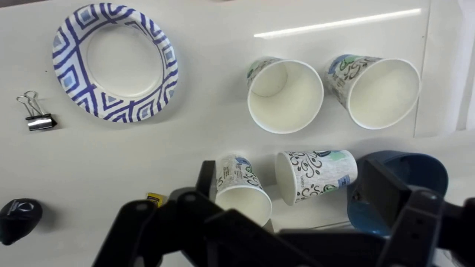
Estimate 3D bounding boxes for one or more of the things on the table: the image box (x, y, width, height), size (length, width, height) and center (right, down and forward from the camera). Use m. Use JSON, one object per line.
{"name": "blue patterned paper plate", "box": [52, 3, 126, 119], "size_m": [0.147, 0.146, 0.038], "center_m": [-0.157, -0.092, 0.367]}

